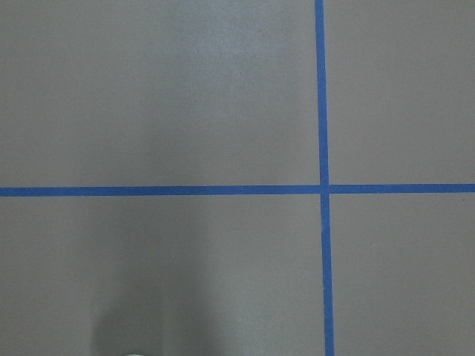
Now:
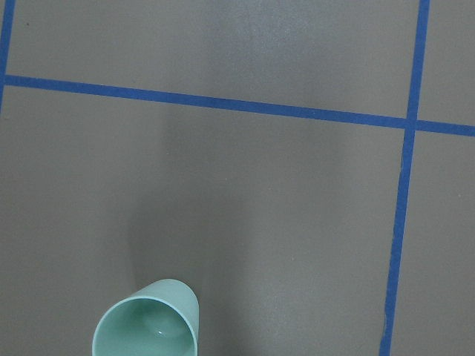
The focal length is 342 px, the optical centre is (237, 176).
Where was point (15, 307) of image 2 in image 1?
out of view
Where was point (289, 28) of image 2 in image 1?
[212, 120]
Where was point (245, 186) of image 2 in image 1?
[190, 261]
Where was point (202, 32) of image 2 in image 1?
[137, 131]
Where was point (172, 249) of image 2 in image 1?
[130, 328]
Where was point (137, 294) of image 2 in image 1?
out of view
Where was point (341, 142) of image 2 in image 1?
[268, 211]
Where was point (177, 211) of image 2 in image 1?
[131, 292]
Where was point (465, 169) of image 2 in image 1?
[375, 221]
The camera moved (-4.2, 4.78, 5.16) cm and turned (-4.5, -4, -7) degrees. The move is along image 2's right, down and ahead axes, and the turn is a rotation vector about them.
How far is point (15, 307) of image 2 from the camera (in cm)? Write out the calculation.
Same point in image 1: out of view, so can't triangulate
Estimated depth ≈ 33.3 cm
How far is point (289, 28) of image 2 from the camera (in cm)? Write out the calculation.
Same point in image 1: (212, 120)
Lens distortion: small
With the camera's turn undone = (212, 120) rotated by (4.5, 4, 7) degrees = (244, 91)
Shift in y = 91 - 28 = 63 px
Pixels from centre = 91 - 176 = -85 px
Depth = (focal length · move down - pixels from centre · move ahead) / shift = (342 · 4.78 - (-85) · 5.16) / 63 = (1634.76 - (-438.6)) / 63 = 2073.36 / 63 = 32.9 cm
